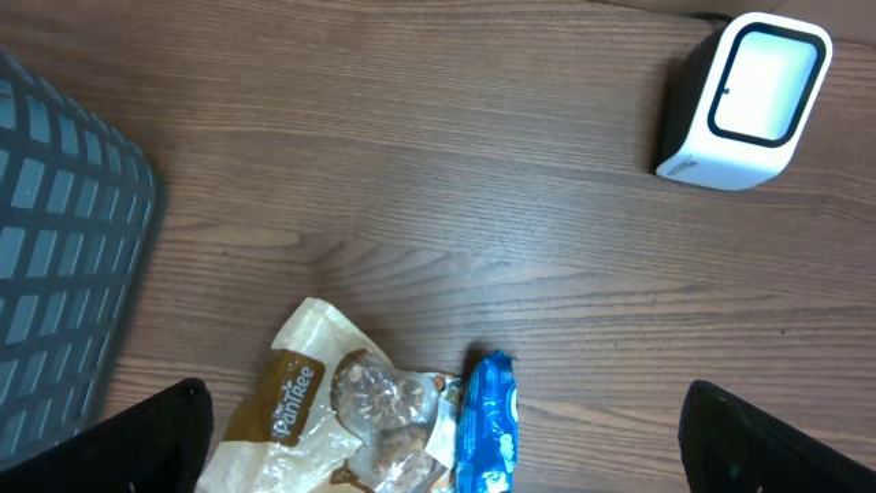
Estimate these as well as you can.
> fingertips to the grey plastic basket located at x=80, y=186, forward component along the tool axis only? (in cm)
18.7 cm.
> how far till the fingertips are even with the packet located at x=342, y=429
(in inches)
7.1 in.
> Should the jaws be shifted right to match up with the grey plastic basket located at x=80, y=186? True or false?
False.
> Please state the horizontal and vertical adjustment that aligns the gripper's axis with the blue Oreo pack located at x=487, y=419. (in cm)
3.7 cm right and 20.3 cm down.
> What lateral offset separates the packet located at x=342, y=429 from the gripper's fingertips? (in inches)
3.0 in left.
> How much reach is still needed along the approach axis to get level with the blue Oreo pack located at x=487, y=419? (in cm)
18.3 cm.
